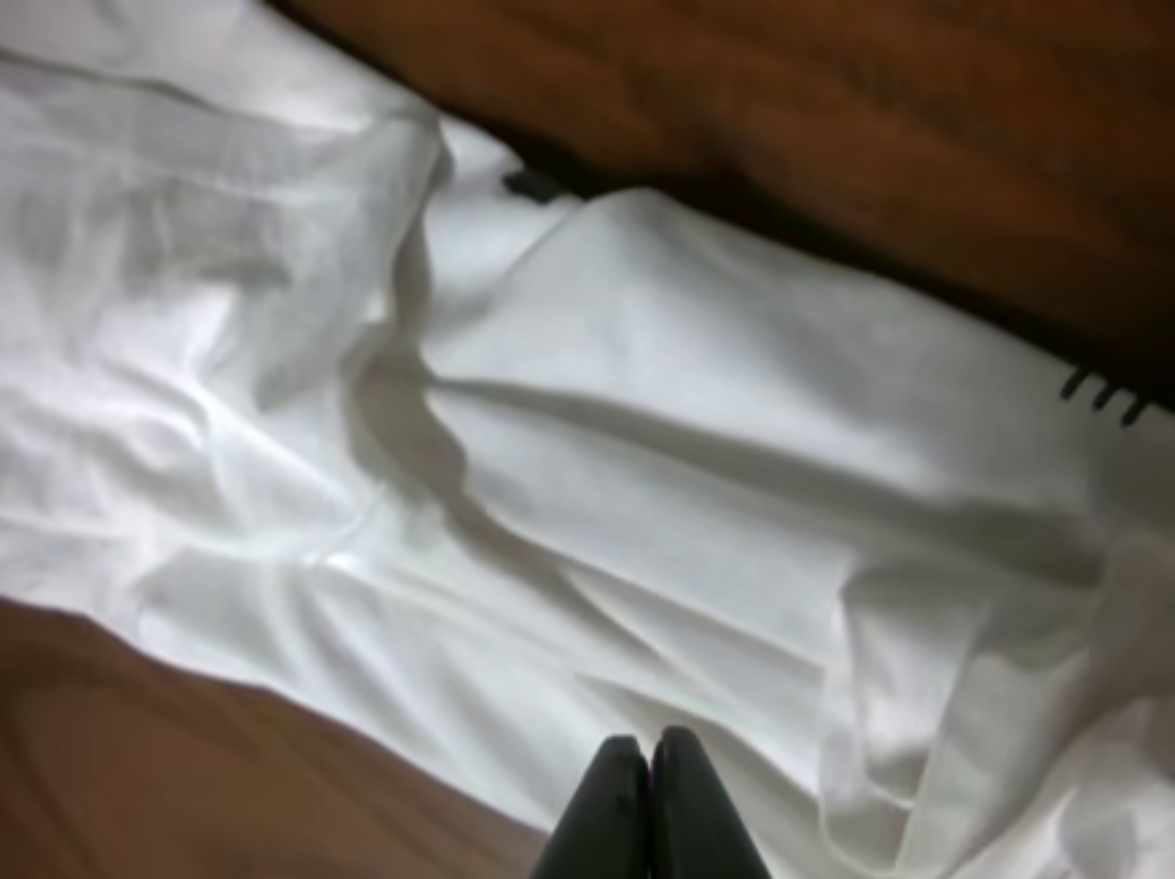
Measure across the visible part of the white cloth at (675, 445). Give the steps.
Actual size ≈ 12.8 cm
Opposite edges: (522, 821), (760, 239)
Apparent size = sqrt((760 - 522)^2 + (821 - 239)^2) = 629 px
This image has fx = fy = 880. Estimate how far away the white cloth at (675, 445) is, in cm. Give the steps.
Depth = focal length * actual size / apparent size = 880 * 12.8 / 629 = 17.9 cm
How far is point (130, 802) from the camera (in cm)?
26.4
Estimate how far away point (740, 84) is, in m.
0.170
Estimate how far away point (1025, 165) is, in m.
0.151
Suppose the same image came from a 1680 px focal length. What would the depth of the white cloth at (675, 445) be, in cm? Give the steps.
Depth = focal length * actual size / apparent size = 1680 * 12.8 / 629 = 34.2 cm
